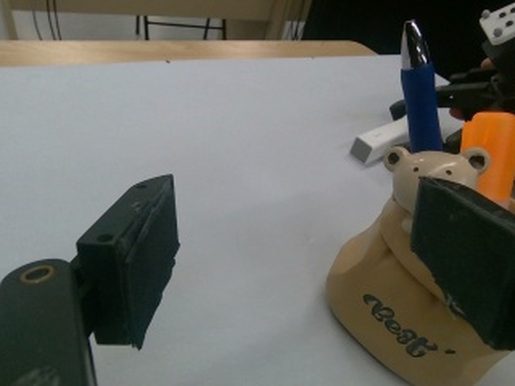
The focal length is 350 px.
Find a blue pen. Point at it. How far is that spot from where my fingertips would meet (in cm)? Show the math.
Where the fingertips would meet: pixel (290, 199), depth ≈ 11.2 cm
Blue pen: pixel (420, 92), depth ≈ 13.0 cm
Forward = object depth − fingertip depth = 13.0 − 11.2 = 1.8 cm
Right of the fingertips ≈ 5.1 cm
Down from the fingertips ≈ -4.0 cm
Total distance = √(forward² + right² + down²) = √(1.8² + 5.1² + (-4.0)²) = 6.7 cm
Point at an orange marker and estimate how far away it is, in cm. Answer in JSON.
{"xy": [499, 148], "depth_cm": 14.3}
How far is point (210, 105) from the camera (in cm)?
31.7
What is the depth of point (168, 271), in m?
0.092
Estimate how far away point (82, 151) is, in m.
0.235
